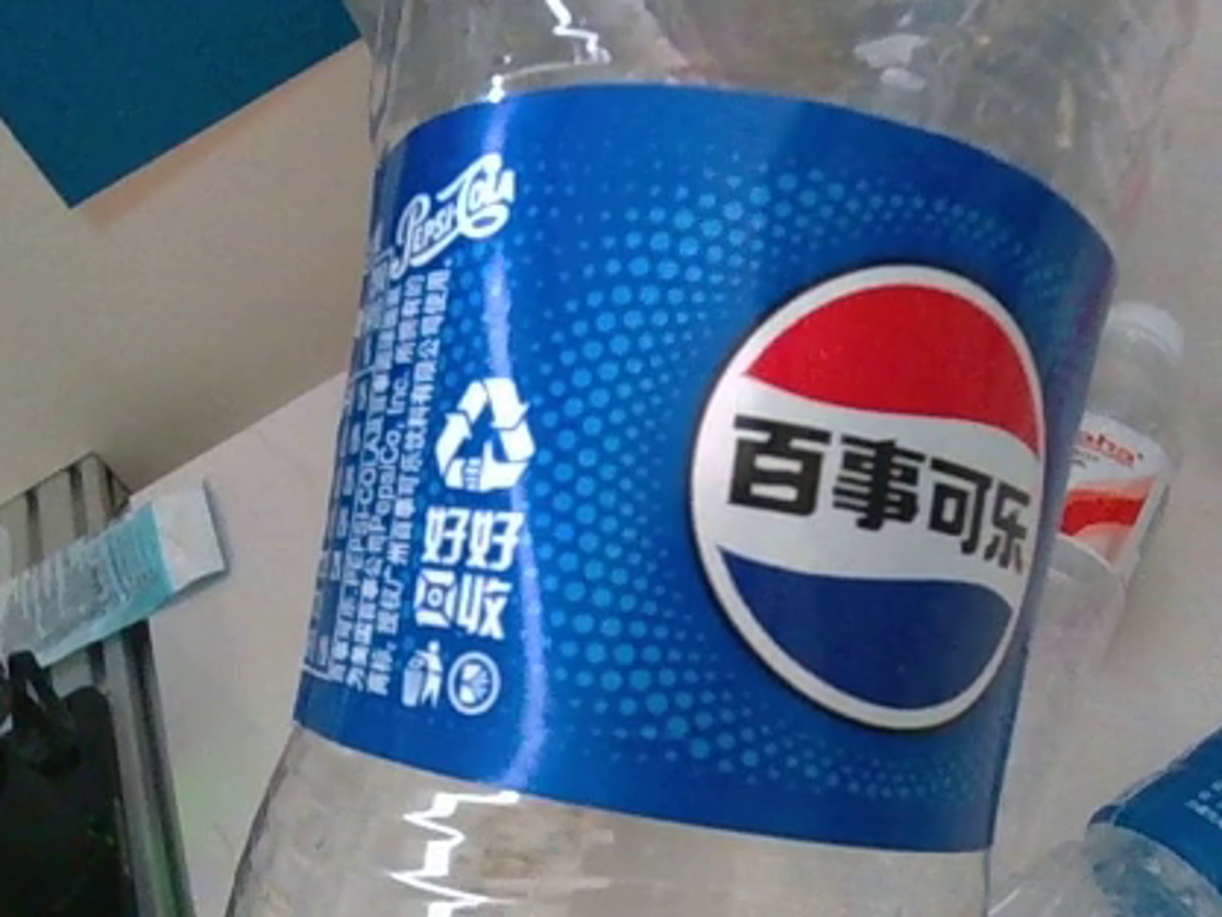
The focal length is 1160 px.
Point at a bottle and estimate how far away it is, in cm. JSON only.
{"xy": [611, 909], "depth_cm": 6.3}
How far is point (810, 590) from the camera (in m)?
0.065
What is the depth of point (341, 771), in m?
0.071
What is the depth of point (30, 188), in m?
0.592
